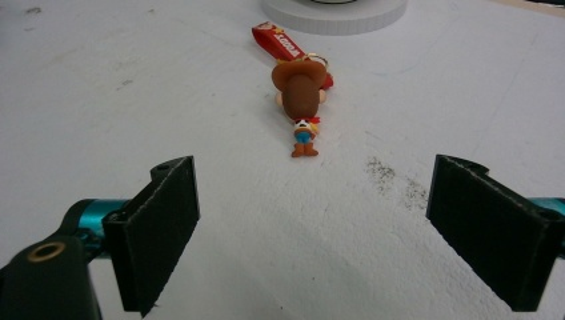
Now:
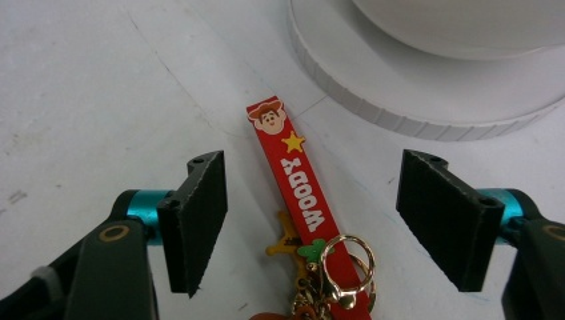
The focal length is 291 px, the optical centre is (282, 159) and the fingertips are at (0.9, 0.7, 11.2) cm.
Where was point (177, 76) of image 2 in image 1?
[209, 33]
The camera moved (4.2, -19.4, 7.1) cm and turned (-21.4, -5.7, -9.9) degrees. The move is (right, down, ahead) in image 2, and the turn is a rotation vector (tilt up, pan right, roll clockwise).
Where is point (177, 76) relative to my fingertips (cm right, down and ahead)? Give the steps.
Same point in image 1: (209, 33)
Lens distortion: small
With the camera's turn undone = (209, 33) rotated by (21.4, 5.7, 9.9) degrees = (262, -138)
Parallax in y = -138 − 76 = -214 px
Pixels from centre = -138 − 159 = -297 px
Depth = (focal length × move down − pixels from centre × move ahead) ÷ parallax = (291 × (-19.4) − (-297) × 7.1) ÷ (-214) = (-5645.4 − (-2108.7)) ÷ (-214) = -3536.7 ÷ (-214) = 16.5 cm
Right of the camera = (x − centre x) × depth ÷ focal length = (177 − 282) × 16.5 ÷ 291 = -6.0 cm
Down from the camera = (y − centre y) × depth ÷ focal length = (76 − 159) × 16.5 ÷ 291 = -4.7 cm
From the fingertips = (right, down, depth) − fingertips = (-6.0, -4.7, 16.5) − (0.9, 0.7, 11.2) = (-6.9, -5.4, 5.3) cm
If I closed now, would that point be between the fingertips? no
